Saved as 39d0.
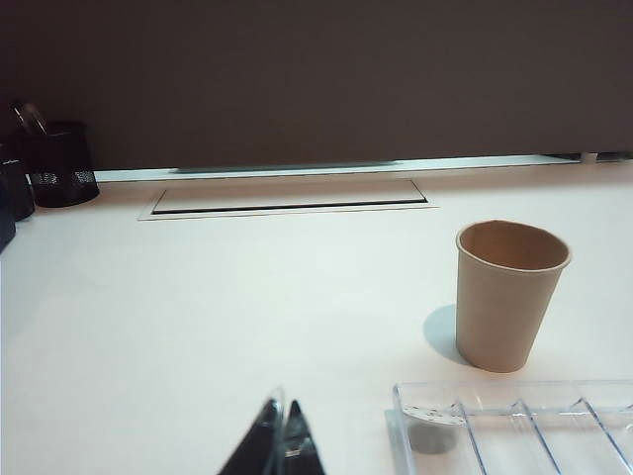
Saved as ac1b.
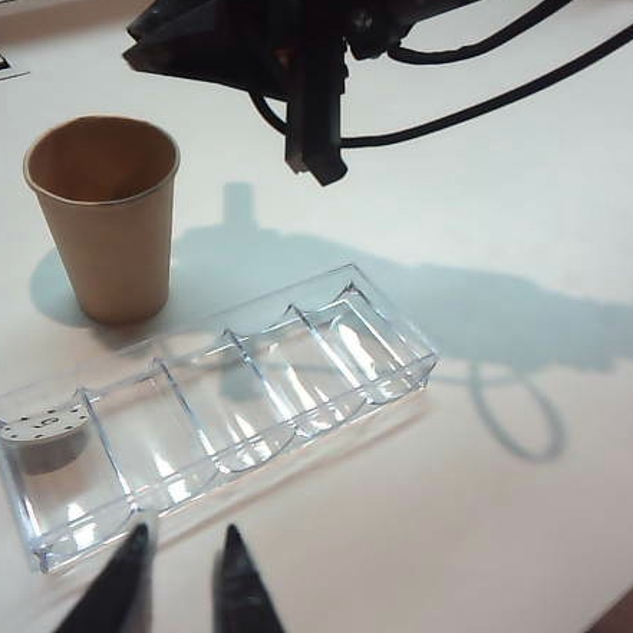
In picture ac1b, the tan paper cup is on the left.
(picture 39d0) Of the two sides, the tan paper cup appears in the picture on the right.
